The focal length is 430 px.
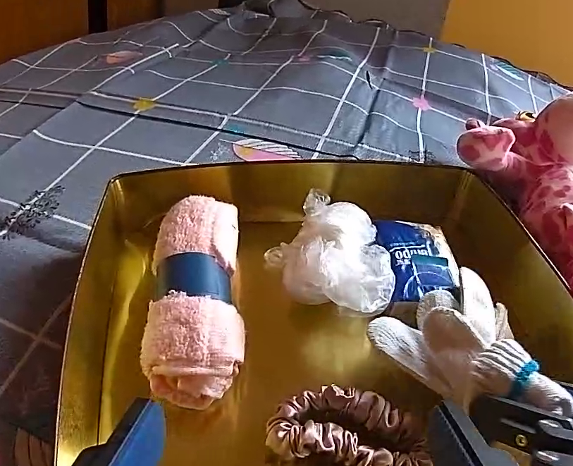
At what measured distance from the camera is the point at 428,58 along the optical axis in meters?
0.695

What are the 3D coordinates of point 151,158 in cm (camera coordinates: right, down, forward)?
(-12.6, -7.2, 39.2)

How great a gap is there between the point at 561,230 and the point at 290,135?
0.279 meters

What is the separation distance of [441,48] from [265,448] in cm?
75.6

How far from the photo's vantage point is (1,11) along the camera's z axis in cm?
68.9

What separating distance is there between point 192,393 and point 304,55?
1.896ft

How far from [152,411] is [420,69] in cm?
70.3

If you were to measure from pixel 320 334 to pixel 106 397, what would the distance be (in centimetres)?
12.8

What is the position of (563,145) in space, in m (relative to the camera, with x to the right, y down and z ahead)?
(0.260, -0.091, 0.344)

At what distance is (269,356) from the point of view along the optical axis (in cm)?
23.6

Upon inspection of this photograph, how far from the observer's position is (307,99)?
51.0cm

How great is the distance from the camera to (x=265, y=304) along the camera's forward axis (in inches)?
10.39

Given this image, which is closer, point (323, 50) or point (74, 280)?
point (74, 280)

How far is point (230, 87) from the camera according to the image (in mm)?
538

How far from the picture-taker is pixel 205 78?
1.835 ft

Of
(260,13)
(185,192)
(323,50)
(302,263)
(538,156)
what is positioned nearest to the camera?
(302,263)

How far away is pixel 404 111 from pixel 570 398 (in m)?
0.465

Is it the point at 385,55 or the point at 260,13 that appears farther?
the point at 260,13

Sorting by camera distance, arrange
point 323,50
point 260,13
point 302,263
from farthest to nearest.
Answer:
point 260,13 > point 323,50 > point 302,263

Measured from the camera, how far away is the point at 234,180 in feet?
0.990

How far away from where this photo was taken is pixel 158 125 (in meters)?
0.439

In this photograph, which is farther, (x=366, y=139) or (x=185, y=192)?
(x=366, y=139)

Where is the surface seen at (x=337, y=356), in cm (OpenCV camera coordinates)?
(2.9, 7.0, 23.9)
